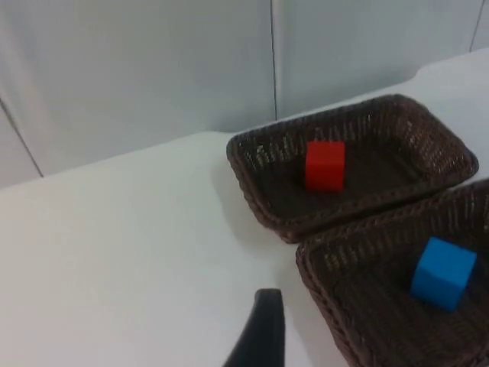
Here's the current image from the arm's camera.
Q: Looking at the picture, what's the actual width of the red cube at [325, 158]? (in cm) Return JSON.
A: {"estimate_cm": 4.9}
